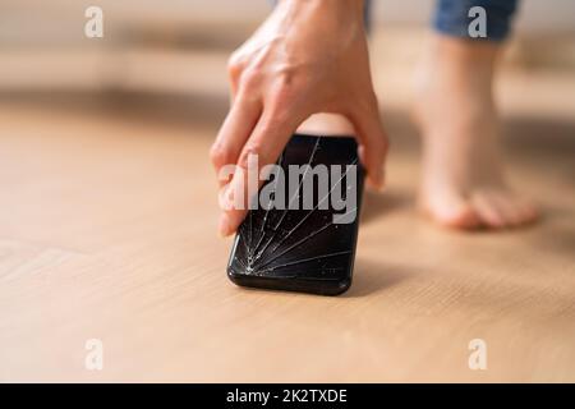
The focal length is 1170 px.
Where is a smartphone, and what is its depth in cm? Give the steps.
Position in the image: (303, 220)
Endpoints: (272, 288), (341, 137)
Span in pixels = √((341 − 272)² + (288 − 137)²) = 166 px
True span ≈ 9.6 cm
Distance = focal length × true span ÷ span in pixels = 1170 × 9.6 ÷ 166 = 67.7 cm
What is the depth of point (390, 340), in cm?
60.0
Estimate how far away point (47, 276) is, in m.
0.658
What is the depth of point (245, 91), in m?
0.671
